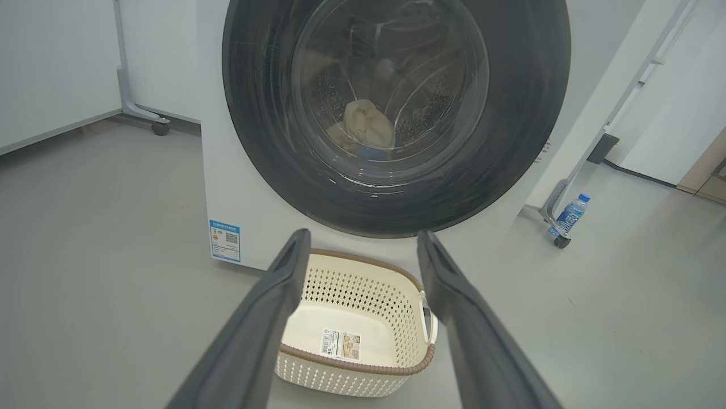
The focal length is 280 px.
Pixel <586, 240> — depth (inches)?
Around 48.6 inches.

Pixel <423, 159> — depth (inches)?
Around 19.4 inches.

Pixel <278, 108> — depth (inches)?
Around 17.1 inches.

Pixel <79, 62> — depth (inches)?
Around 33.4 inches.

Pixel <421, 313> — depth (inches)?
Around 20.0 inches.

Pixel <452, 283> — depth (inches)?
Around 2.9 inches.

